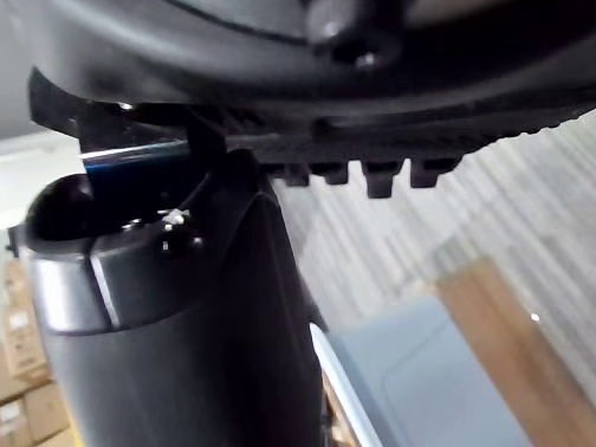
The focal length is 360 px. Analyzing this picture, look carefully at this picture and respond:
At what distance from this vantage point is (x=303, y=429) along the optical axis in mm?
78

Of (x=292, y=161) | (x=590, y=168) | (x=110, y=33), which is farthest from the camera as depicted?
(x=590, y=168)

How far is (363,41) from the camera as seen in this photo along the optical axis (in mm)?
53

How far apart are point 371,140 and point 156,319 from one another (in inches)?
2.28

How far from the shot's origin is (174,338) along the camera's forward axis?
0.187 feet

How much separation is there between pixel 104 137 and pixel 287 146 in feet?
0.123

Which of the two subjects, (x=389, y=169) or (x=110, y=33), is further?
(x=389, y=169)

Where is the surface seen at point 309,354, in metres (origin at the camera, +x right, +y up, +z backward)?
(0.003, -0.029, -0.080)

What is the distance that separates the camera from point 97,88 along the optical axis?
6.0 cm

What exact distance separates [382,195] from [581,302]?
85.7 cm

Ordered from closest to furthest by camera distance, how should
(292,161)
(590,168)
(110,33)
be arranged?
(110,33)
(292,161)
(590,168)

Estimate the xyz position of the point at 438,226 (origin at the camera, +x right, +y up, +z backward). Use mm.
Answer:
(400, -9, -997)

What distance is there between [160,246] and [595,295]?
929 millimetres

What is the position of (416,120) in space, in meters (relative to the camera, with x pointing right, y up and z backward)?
(0.025, 0.021, -0.072)

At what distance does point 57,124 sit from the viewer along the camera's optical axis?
0.071m

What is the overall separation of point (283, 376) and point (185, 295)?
0.096 ft

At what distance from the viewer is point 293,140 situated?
0.081 m

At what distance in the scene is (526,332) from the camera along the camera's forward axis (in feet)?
2.658

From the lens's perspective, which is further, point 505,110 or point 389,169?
point 389,169

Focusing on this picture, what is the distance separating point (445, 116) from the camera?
2.77 inches

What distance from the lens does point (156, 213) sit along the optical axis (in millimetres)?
67

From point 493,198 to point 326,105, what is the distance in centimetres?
92.5

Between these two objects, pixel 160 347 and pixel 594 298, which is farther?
pixel 594 298
